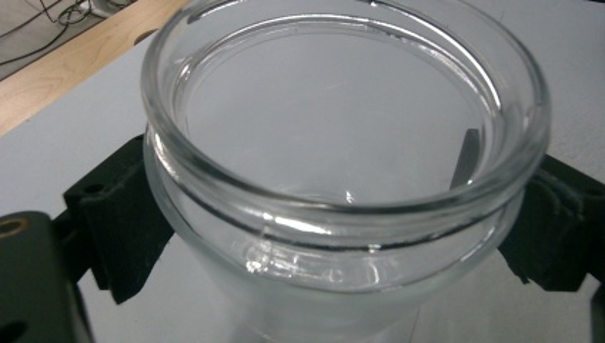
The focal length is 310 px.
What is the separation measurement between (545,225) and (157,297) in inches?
6.55

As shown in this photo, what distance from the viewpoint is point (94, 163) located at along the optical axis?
208mm

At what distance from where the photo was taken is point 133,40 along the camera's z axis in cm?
31.9

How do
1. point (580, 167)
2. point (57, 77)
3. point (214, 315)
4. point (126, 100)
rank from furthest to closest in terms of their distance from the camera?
point (57, 77)
point (126, 100)
point (580, 167)
point (214, 315)

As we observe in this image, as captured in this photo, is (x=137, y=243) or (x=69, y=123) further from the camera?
(x=69, y=123)

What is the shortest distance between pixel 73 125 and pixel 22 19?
159.3 cm

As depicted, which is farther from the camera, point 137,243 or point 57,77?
point 57,77

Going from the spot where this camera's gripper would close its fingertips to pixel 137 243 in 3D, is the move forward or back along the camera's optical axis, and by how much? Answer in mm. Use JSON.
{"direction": "back", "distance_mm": 33}

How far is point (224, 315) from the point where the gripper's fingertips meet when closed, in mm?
99

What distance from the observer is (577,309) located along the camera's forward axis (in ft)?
0.51

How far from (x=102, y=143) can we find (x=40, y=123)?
0.180 ft

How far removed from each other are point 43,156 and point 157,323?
0.15 metres

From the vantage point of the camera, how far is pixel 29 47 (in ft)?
3.95

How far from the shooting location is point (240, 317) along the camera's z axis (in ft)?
0.50

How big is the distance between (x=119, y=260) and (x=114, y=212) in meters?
0.01

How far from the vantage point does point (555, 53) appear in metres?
0.29

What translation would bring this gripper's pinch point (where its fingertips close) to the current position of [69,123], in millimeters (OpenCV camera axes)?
(-178, -31, 120)

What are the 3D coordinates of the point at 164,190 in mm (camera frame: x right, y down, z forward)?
(-33, 5, 75)

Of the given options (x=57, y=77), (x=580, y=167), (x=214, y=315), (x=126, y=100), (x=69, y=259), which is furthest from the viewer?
(x=57, y=77)

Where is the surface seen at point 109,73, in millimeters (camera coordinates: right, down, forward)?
(-164, -83, 261)

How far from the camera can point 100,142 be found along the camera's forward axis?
21.8 centimetres

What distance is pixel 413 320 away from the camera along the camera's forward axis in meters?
0.15

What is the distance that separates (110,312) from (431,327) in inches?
6.31

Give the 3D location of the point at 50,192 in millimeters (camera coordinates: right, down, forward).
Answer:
(-160, 13, 195)

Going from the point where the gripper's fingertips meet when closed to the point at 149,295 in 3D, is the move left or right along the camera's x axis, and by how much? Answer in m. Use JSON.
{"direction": "left", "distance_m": 0.084}

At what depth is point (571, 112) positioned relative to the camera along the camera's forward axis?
0.24 metres

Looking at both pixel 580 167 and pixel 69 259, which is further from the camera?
pixel 580 167
